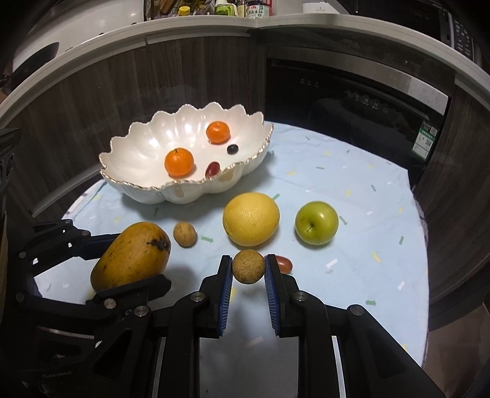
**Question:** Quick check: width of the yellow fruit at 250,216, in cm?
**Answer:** About 5.6 centimeters

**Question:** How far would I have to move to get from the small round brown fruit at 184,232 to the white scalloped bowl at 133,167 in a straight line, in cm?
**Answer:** About 19.0 centimeters

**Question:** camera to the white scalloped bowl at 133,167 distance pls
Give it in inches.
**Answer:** About 11.2 inches

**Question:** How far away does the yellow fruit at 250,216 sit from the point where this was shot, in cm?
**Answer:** About 17.4 centimeters

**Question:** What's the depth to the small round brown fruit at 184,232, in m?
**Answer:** About 0.192 meters

